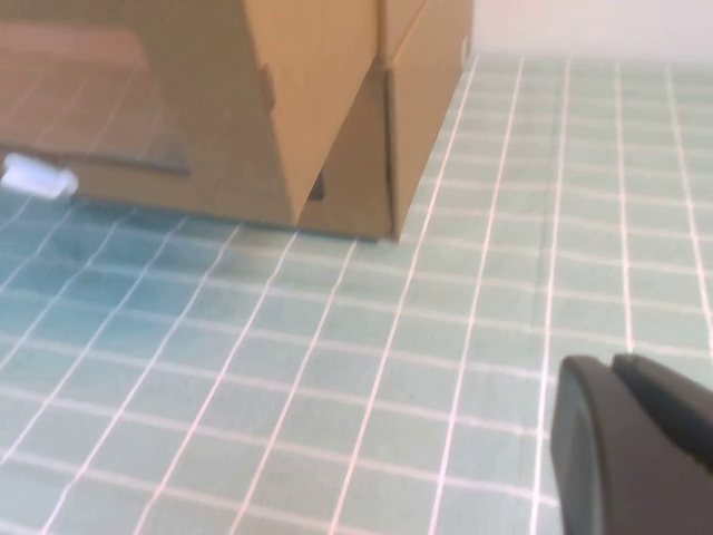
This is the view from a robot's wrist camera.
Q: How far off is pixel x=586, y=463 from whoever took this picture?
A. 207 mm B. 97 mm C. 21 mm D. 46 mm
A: B.
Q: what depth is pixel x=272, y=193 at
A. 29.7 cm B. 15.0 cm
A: A.
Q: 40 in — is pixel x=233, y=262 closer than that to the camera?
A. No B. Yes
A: B.
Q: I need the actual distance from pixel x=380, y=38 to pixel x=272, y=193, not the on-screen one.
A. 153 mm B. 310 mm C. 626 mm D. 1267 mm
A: A.
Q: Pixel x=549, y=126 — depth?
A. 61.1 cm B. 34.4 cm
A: A.
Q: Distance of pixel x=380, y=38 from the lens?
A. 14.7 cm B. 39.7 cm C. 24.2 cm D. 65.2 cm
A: B.
